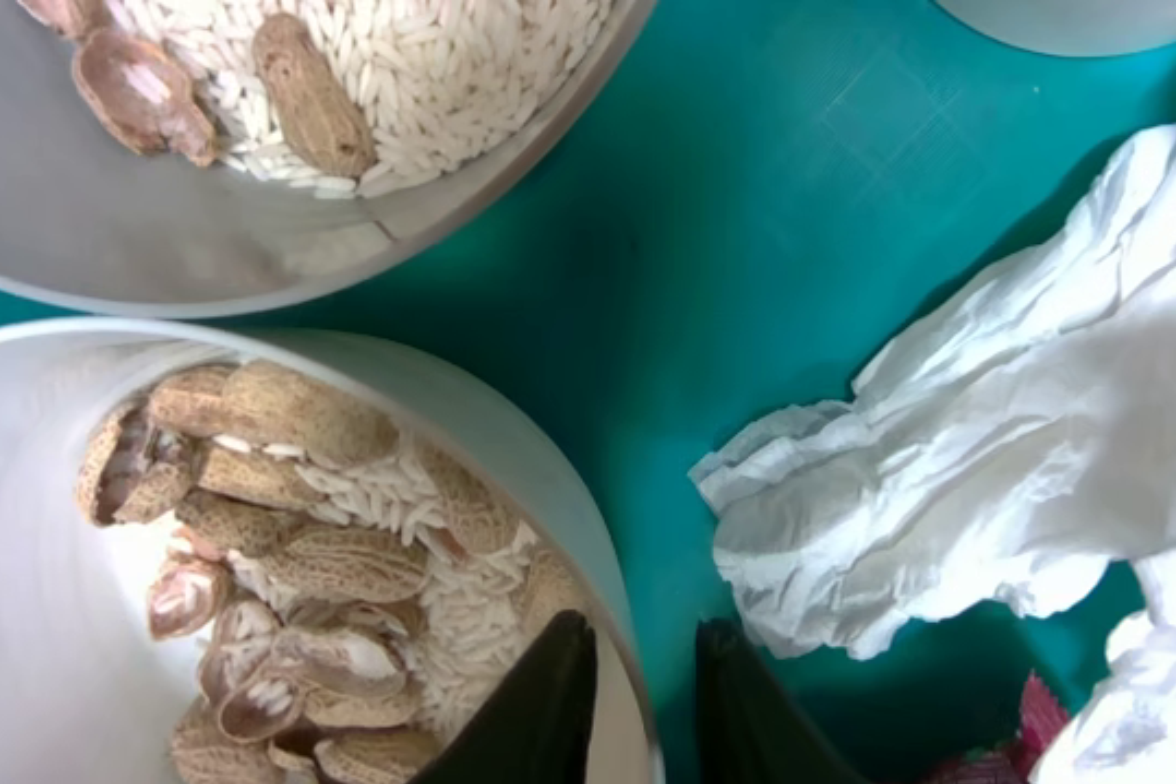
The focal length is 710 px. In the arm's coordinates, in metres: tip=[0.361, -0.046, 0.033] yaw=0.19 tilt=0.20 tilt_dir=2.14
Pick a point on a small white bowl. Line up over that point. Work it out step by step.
Small white bowl: pixel (9, 503)
Spot straight below the gripper: (655, 533)
Error right in the image: about -0.099 m
Error up in the image: about 0.012 m
Image right, in the arm's axes = (cos(yaw), sin(yaw)) = (cos(0.19), sin(0.19)) = (0.982, 0.189)
Image up, in the arm's axes = (-sin(yaw), cos(yaw)) = (-0.189, 0.982)
Move = error right * image right + error up * image up = -0.099 * (0.982, 0.189) + 0.012 * (-0.189, 0.982) = (-0.099, -0.007) m
New position = tip + move = (0.361, -0.046) + (-0.099, -0.007) = (0.262, -0.053) m
Distance to move = sqrt((-0.099)^2 + (-0.007)^2) = 0.099 m
Lined up to begin with (within 0.02 m)? 0.099 >= 0.02, so no
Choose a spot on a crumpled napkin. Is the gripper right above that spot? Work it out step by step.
Crumpled napkin: pixel (1081, 437)
Spot straight below the gripper: (655, 533)
Error right in the image: about 0.063 m
Error up in the image: about 0.025 m
Image right, in the arm's axes = (cos(yaw), sin(yaw)) = (cos(0.19), sin(0.19)) = (0.982, 0.189)
Image up, in the arm's axes = (-sin(yaw), cos(yaw)) = (-0.189, 0.982)
Move = error right * image right + error up * image up = 0.063 * (0.982, 0.189) + 0.025 * (-0.189, 0.982) = (0.057, 0.036) m
New position = tip + move = (0.361, -0.046) + (0.057, 0.036) = (0.418, -0.010) m
Distance to move = sqrt(0.057^2 + 0.036^2) = 0.067 m
Lined up (within 0.02 m)? 0.067 >= 0.02, so no
